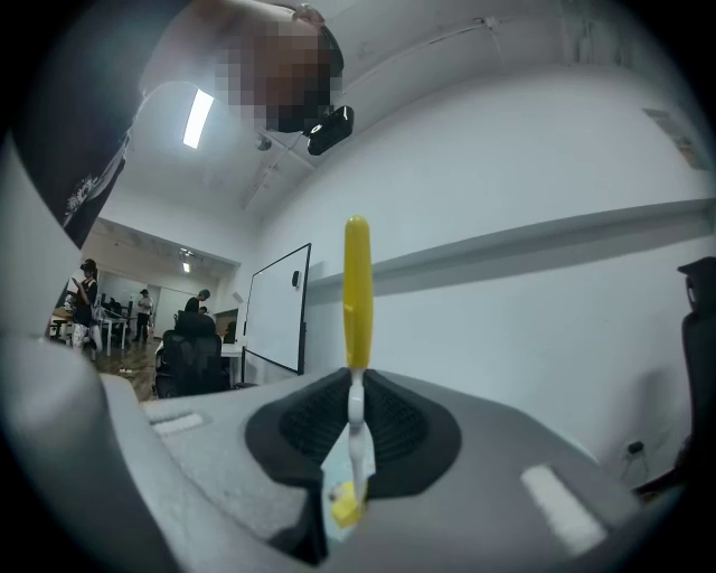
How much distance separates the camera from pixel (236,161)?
1850 mm

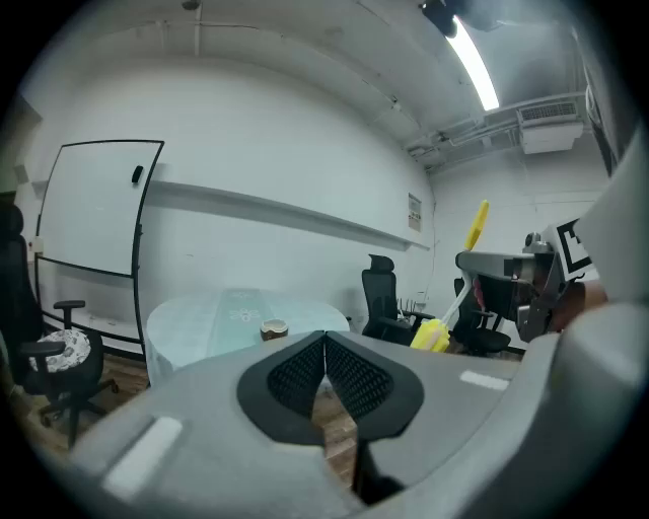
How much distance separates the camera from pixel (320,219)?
1662 mm

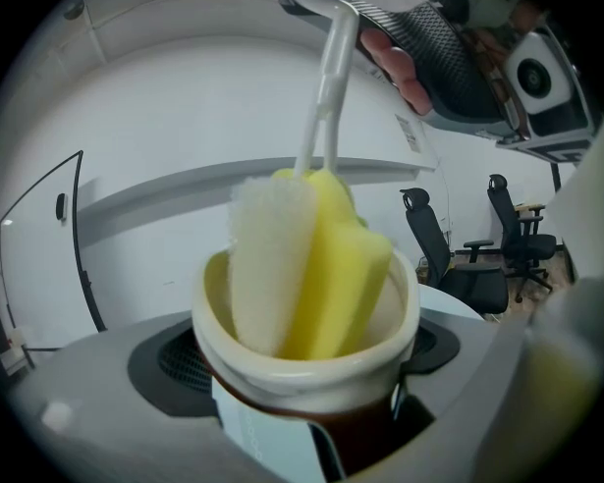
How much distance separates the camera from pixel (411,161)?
1459 mm

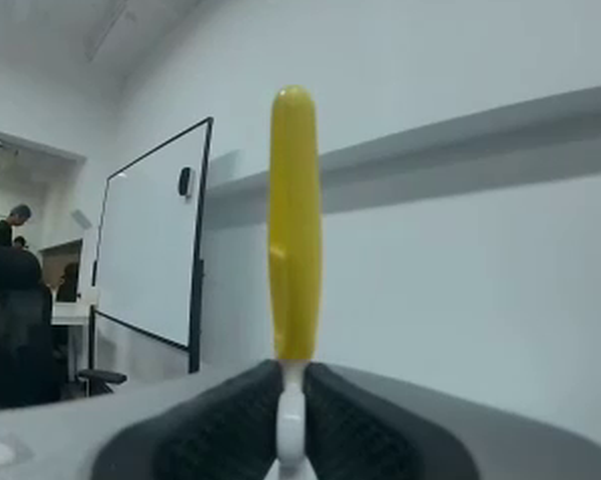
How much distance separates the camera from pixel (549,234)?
701 mm

